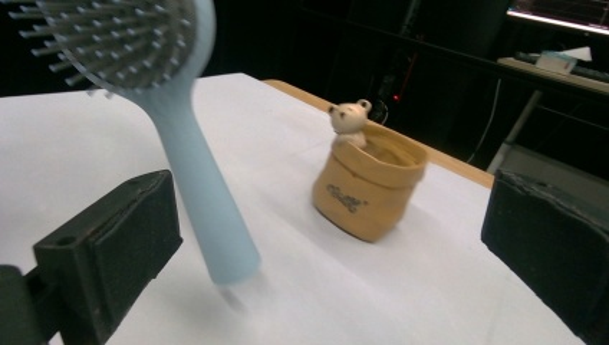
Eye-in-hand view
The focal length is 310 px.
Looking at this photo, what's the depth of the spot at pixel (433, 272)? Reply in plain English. Around 0.250 meters.
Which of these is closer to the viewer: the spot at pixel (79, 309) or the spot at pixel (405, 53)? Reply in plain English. The spot at pixel (79, 309) sits closer.
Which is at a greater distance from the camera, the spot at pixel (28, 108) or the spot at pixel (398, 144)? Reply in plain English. It would be the spot at pixel (28, 108).
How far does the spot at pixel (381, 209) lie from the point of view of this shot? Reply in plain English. I'd say 0.246 meters.
